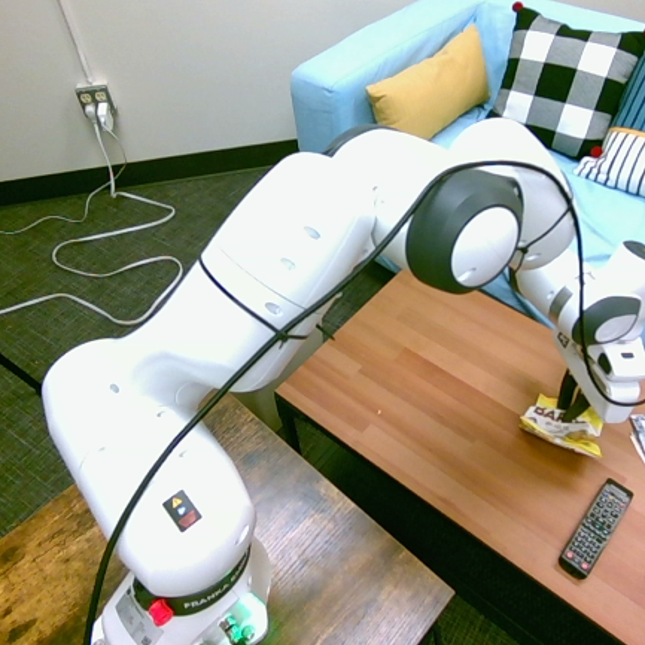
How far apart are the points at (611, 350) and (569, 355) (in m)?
0.122
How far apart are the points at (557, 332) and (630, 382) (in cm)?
18.3
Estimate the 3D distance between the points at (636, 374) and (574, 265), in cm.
18.5
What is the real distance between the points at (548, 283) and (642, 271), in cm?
12.1
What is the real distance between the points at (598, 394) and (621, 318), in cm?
17.3
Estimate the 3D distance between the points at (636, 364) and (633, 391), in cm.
4.0
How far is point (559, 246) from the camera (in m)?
0.581
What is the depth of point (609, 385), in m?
0.837
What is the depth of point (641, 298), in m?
0.777
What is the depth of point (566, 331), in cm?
78.3
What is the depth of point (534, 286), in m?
0.814
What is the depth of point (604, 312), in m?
0.745
